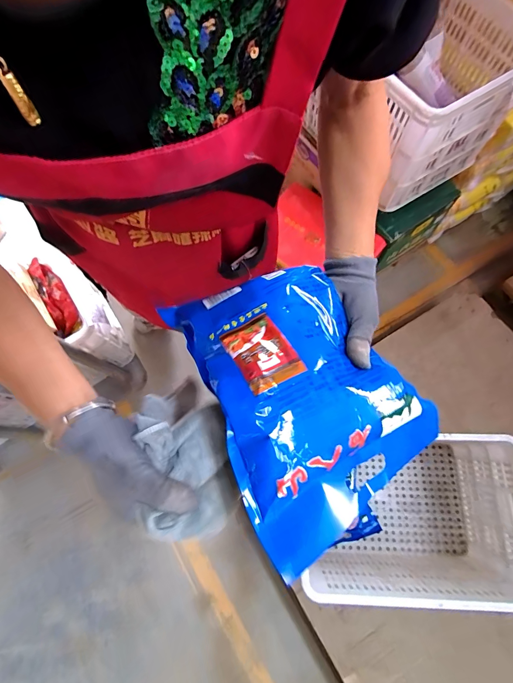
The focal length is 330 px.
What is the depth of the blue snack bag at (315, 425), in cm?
31.6
